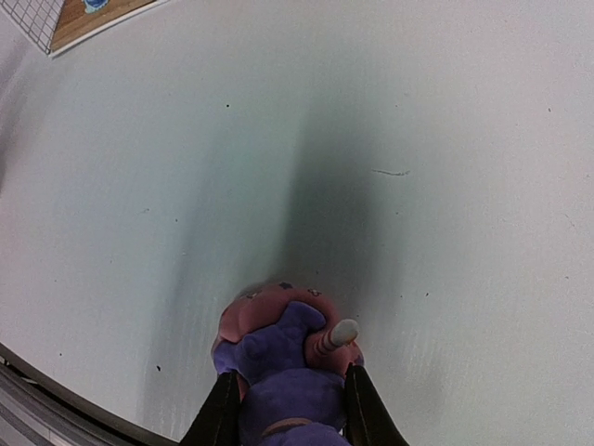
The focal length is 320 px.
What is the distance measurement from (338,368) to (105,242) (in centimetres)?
13.2

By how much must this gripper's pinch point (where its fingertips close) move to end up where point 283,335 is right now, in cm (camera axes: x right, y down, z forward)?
(-0.2, -1.6, 0.6)

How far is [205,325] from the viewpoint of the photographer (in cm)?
13.6

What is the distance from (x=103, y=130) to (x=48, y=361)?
5.68 inches

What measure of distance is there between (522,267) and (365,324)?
8.4 centimetres

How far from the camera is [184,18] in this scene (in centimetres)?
18.6

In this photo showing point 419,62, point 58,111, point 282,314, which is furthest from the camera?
point 58,111

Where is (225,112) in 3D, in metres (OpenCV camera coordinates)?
(-0.035, -0.059, 0.160)

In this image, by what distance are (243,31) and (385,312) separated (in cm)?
18.0

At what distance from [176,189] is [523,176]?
18.1cm

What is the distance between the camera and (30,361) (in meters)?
0.14

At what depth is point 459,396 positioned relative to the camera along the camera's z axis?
4.56 inches

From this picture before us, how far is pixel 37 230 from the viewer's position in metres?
0.16

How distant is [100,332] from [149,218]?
6.6 cm

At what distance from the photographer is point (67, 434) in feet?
0.39

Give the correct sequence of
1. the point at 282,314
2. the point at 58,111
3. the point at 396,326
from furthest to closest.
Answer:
the point at 58,111
the point at 396,326
the point at 282,314

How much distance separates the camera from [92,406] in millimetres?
130

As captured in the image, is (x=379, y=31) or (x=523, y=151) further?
(x=379, y=31)

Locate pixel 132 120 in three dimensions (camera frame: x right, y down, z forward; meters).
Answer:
(-0.094, -0.061, 0.167)

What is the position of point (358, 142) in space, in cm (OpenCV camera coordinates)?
(3.3, -3.9, 14.8)

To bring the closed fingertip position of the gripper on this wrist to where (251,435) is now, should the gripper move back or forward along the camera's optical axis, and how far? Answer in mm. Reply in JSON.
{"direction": "back", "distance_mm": 20}

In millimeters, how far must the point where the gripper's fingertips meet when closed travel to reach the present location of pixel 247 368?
14

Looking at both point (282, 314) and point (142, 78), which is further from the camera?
point (142, 78)

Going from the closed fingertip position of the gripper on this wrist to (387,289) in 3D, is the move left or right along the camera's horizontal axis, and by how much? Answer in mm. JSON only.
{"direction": "right", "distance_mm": 42}

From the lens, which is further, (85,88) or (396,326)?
(85,88)

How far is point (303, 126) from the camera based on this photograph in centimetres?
15.4

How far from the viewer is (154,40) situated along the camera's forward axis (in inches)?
7.21
